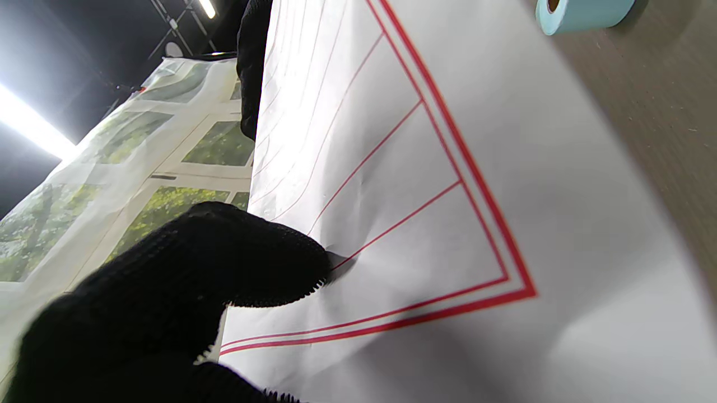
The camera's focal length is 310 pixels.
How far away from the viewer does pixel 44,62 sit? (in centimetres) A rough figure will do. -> Close to 181cm.
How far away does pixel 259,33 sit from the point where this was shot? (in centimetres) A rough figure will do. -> It's about 20cm away.
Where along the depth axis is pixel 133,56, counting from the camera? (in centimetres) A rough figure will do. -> Estimated at 238cm.
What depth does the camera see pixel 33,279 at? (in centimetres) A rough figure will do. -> It's 56cm away.
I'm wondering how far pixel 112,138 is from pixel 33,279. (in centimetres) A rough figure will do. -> Best guess: 44cm.
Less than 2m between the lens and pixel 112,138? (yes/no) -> yes
